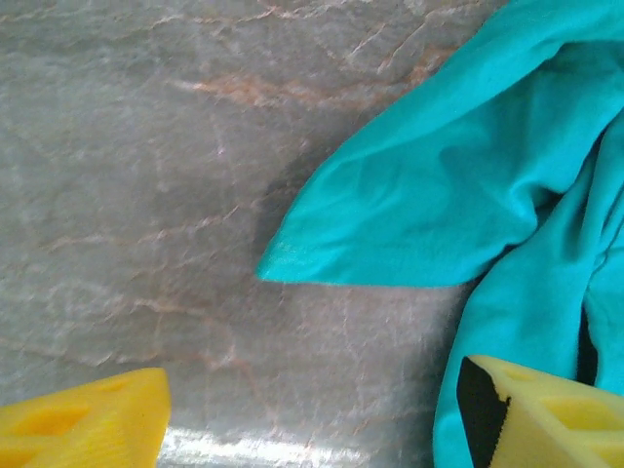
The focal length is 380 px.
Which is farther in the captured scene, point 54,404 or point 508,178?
point 508,178

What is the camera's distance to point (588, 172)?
0.15m

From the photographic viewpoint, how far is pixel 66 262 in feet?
0.42

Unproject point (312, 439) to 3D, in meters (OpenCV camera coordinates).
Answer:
(0.002, 0.085, 0.158)

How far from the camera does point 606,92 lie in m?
0.14

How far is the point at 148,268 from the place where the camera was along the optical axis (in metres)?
0.14

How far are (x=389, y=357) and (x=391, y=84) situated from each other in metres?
0.12

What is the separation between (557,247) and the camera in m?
0.15

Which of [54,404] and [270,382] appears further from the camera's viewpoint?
[270,382]

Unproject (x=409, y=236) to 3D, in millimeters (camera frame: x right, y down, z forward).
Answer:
(41, 1, 153)

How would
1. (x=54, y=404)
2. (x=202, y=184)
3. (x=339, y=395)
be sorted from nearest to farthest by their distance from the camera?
(x=54, y=404), (x=202, y=184), (x=339, y=395)

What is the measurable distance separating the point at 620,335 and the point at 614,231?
41mm

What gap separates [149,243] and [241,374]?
0.200 feet

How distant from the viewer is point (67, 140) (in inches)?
4.96

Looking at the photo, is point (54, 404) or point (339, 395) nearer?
point (54, 404)

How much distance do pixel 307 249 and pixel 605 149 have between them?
0.12 meters

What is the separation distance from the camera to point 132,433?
0.247 feet

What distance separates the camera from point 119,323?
0.442 ft

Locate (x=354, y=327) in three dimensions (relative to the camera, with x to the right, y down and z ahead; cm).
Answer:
(2.0, 3.8, 16.0)

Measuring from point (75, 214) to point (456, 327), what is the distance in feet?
0.53

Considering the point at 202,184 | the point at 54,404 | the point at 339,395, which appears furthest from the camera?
the point at 339,395

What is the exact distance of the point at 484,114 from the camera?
6.01 inches

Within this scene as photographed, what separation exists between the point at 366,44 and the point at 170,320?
130 millimetres
